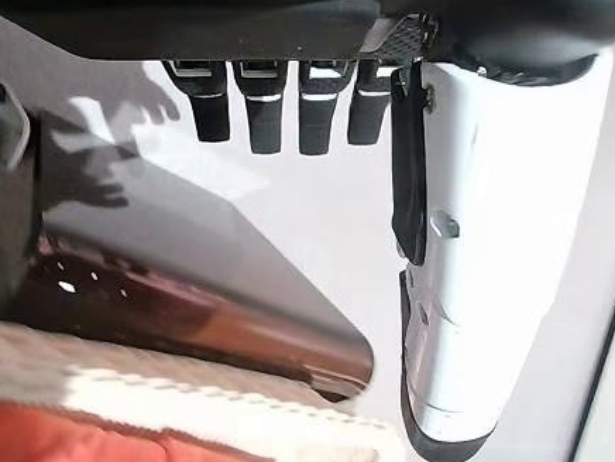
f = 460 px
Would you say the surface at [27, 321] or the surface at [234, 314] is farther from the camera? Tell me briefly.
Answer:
Looks like the surface at [234, 314].
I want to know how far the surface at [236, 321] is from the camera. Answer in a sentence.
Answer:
It's 13.0 in away.
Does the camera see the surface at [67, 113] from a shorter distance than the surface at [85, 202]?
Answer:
no
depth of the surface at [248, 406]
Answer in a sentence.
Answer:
I'd say 10.1 in.
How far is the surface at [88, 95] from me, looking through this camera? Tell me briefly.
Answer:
Approximately 23.0 in.
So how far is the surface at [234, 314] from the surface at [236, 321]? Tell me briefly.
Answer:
approx 0.2 in
